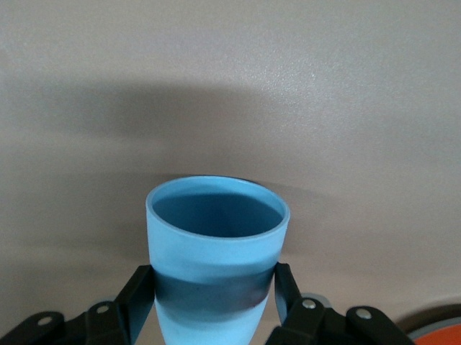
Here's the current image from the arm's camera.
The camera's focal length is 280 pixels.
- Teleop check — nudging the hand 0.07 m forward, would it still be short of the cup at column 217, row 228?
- No.
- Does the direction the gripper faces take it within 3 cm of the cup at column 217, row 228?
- Yes.
